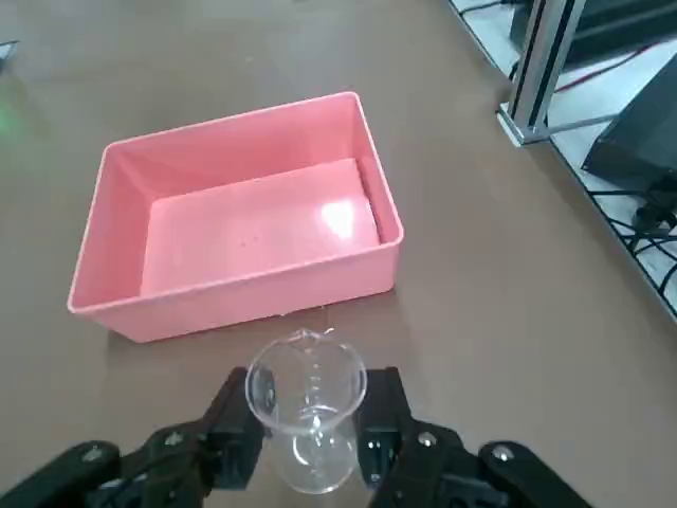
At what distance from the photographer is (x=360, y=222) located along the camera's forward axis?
0.519 meters

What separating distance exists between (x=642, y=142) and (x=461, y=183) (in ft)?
0.681

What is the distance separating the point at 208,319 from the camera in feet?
1.419

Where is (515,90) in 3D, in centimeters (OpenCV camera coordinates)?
(23.7, -22.9, 55.4)

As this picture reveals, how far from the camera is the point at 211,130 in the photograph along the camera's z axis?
51.0 centimetres

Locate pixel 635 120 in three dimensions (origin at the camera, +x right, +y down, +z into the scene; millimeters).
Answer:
(357, -168, 494)

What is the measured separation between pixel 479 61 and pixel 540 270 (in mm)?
411

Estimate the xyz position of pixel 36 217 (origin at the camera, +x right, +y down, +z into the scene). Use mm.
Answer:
(-449, -60, 597)

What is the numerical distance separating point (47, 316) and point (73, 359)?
0.259 ft

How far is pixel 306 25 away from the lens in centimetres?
81.4

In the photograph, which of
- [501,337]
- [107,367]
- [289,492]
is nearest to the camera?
[289,492]

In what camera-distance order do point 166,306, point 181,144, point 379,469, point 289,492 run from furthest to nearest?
point 181,144 > point 166,306 > point 289,492 > point 379,469

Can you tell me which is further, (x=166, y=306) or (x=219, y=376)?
(x=219, y=376)

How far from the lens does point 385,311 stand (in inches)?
17.68

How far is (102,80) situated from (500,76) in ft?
2.416

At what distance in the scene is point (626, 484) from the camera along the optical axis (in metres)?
0.337

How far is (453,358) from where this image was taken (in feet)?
1.352

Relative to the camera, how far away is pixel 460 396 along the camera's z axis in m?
0.391

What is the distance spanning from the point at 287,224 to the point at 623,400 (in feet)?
1.329

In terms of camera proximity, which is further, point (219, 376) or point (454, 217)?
point (454, 217)

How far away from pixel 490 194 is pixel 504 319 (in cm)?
17.5

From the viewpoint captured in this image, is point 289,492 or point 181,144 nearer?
point 289,492

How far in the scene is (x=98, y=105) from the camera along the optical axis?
2.437 feet
